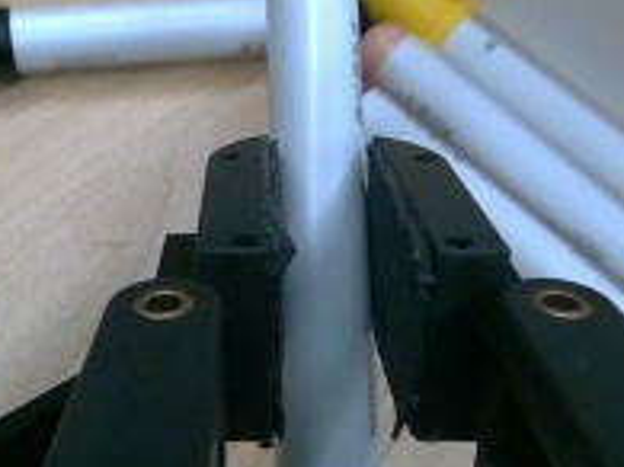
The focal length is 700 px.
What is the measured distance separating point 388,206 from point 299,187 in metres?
0.017

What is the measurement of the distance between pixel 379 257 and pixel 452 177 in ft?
0.051

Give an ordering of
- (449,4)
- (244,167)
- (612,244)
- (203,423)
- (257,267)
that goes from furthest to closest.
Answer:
(449,4)
(612,244)
(244,167)
(257,267)
(203,423)

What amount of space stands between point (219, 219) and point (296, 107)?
3.2cm

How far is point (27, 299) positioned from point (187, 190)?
44mm

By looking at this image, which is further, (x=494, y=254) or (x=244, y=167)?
(x=244, y=167)

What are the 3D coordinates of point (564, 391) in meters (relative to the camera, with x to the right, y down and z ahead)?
(0.023, 0.014, 0.065)

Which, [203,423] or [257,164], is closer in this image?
[203,423]

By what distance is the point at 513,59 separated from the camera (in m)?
0.177

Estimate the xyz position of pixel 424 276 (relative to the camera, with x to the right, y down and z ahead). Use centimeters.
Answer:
(1.3, 0.5, 8.3)

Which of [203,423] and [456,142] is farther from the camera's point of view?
[456,142]

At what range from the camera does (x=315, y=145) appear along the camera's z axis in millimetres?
110

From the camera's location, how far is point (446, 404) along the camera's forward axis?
0.286ft

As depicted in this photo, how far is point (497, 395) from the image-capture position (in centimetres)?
8.1

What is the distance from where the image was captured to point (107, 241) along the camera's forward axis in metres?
0.155

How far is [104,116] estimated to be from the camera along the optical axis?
0.169 metres

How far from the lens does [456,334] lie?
0.084 metres

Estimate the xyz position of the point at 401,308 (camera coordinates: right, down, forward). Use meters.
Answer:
(0.011, 0.010, 0.091)

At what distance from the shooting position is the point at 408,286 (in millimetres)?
87

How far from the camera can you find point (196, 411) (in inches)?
2.43

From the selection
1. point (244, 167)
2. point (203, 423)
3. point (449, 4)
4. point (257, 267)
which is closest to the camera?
point (203, 423)

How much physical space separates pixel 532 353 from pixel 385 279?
3.1cm

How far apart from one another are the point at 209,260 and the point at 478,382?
36mm
